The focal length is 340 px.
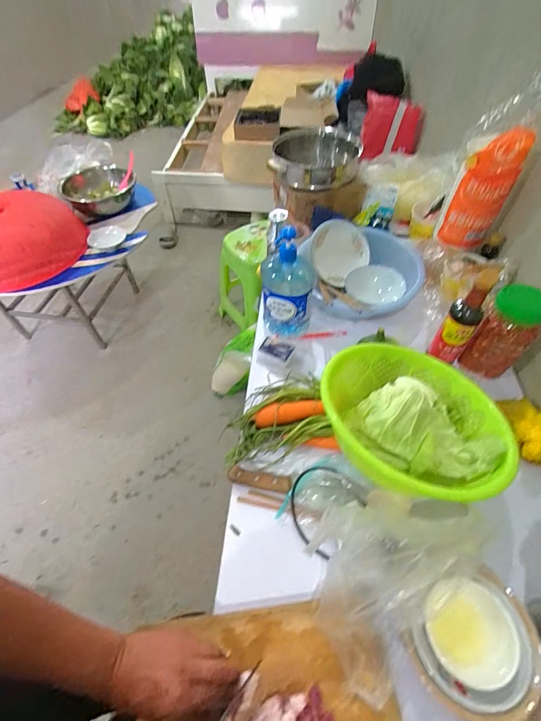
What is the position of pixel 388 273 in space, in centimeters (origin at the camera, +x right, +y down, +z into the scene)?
(30.1, -22.3, 85.8)

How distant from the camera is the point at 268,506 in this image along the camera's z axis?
2.007ft

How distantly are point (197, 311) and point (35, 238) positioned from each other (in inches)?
34.87

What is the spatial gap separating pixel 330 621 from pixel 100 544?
110.9 centimetres

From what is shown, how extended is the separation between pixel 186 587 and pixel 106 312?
5.047 ft

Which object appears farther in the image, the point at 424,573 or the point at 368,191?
the point at 368,191

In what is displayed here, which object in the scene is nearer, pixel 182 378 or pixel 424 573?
pixel 424 573

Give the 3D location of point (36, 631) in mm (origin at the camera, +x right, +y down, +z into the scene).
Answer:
(-233, 270, 336)

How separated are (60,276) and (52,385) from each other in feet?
2.29

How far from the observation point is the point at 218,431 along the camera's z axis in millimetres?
1483

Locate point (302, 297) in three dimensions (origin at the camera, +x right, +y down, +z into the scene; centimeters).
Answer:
(7.3, -14.3, 75.9)

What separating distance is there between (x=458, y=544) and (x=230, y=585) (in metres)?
0.35

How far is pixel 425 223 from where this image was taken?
3.350ft

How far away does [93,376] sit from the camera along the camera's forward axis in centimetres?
178.4

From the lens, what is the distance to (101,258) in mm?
1407

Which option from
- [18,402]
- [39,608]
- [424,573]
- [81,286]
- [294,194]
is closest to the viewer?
[39,608]

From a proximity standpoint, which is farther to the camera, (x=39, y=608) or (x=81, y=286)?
(x=81, y=286)

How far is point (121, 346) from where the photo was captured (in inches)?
75.09

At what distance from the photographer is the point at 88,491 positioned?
1.39m

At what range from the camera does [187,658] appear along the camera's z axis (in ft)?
1.33

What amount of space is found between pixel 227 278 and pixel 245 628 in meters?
1.72

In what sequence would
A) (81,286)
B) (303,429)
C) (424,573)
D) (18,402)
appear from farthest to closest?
(81,286) > (18,402) > (303,429) > (424,573)

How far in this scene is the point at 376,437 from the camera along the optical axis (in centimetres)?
57.6
